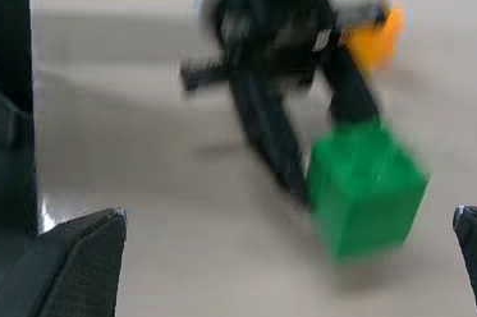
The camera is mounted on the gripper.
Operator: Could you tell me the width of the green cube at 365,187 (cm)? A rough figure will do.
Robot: My estimate is 5 centimeters.
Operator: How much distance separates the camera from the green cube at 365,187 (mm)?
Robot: 193 millimeters.
